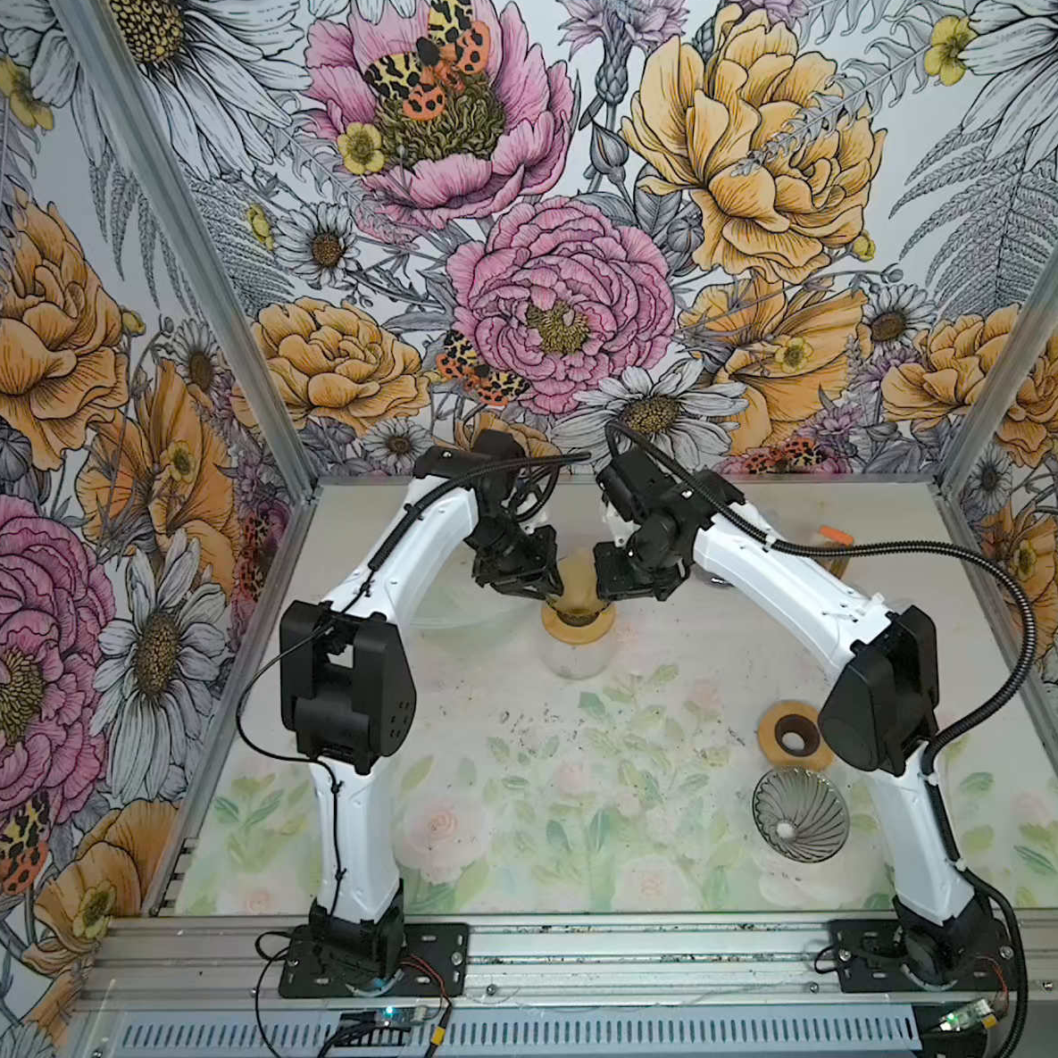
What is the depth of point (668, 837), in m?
0.84
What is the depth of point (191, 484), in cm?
94.8
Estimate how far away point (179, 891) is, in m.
0.80
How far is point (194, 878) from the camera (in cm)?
81.5
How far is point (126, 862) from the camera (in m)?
0.81
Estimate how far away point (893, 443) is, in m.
1.25
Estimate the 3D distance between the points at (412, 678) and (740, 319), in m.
0.76
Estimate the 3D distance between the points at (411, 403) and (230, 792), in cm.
64.8
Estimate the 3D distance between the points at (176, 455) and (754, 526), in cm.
78.0
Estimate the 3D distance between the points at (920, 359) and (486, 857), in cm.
99.0
